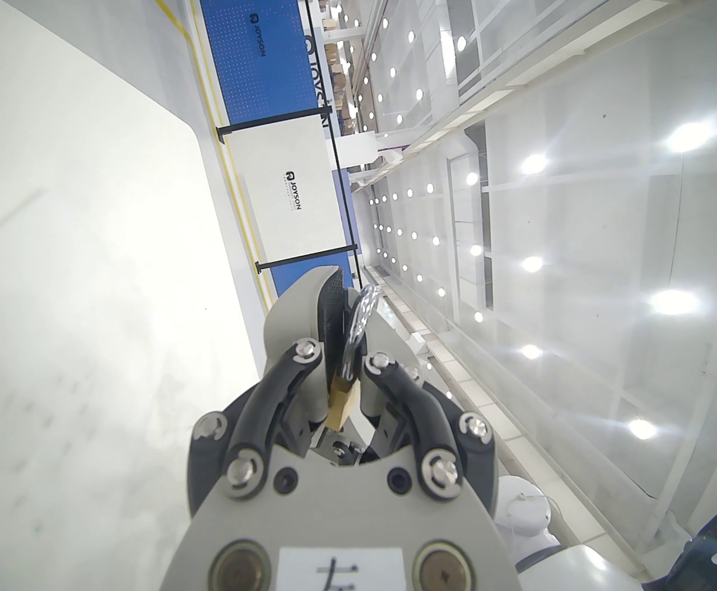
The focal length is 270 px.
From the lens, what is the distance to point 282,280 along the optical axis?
3.078m

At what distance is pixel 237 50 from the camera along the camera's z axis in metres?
2.298

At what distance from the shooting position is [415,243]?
759.3 centimetres

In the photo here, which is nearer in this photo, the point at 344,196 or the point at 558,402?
the point at 344,196

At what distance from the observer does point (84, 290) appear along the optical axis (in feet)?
0.712

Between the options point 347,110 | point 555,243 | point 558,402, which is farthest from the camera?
point 347,110

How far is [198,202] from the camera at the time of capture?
0.469 meters

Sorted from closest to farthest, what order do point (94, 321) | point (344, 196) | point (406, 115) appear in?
point (94, 321) → point (344, 196) → point (406, 115)

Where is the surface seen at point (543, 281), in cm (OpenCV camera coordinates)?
(308.1, -23.1, 414.4)

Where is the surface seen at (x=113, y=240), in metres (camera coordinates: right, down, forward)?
(-0.237, -0.057, 0.259)

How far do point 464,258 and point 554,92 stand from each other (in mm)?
3192

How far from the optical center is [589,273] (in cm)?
345.9

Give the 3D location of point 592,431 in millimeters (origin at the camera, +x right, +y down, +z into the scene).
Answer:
(3674, 2033, 3776)

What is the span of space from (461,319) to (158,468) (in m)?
6.747

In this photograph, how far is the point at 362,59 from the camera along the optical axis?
22.719 feet

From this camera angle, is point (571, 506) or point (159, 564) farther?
point (571, 506)

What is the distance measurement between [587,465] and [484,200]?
15.558 ft

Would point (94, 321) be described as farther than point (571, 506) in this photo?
No

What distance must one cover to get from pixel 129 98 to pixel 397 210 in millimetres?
8279

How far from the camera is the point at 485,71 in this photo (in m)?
4.002

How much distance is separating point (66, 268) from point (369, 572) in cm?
28.9

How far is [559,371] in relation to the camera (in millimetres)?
4159

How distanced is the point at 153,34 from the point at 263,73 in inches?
39.01
